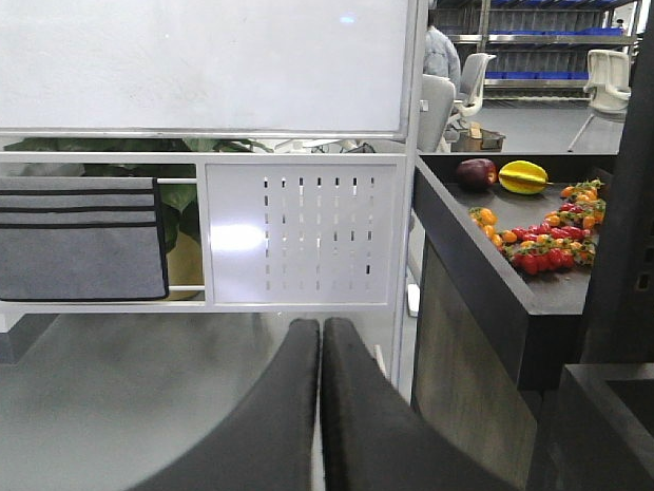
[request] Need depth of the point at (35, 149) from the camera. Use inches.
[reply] 46.7 in
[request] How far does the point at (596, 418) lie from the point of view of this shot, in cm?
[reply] 43.9 cm
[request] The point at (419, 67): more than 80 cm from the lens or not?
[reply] yep
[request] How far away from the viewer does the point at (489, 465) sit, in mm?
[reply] 860 mm
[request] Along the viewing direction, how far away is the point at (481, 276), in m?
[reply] 0.741 m
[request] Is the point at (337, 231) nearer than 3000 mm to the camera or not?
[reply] yep
